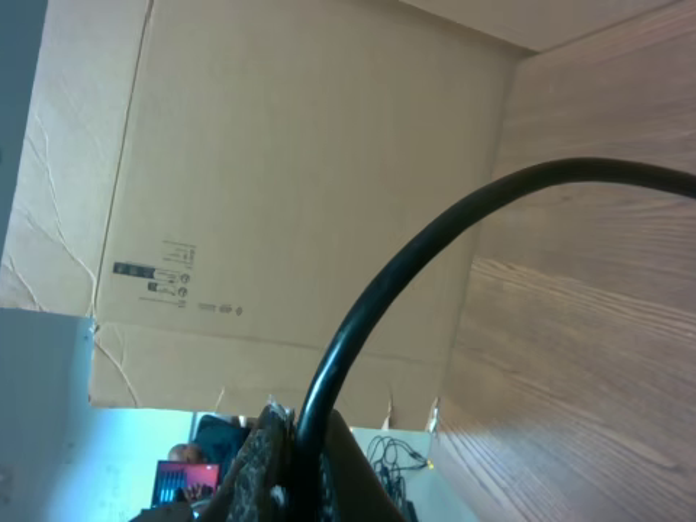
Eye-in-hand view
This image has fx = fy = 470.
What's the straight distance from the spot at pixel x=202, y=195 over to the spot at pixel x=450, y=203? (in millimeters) 473 millimeters.
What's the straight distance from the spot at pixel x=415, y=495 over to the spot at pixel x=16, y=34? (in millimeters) 3887 millimeters.
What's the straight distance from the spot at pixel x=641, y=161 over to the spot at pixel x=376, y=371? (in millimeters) 563 millimeters.
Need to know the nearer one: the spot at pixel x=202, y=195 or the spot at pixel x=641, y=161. The spot at pixel x=641, y=161.
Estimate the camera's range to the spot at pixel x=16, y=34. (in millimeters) 3051 millimeters.
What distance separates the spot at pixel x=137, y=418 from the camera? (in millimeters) 3623 millimeters.
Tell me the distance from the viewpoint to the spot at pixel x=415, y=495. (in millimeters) 2496 millimeters.
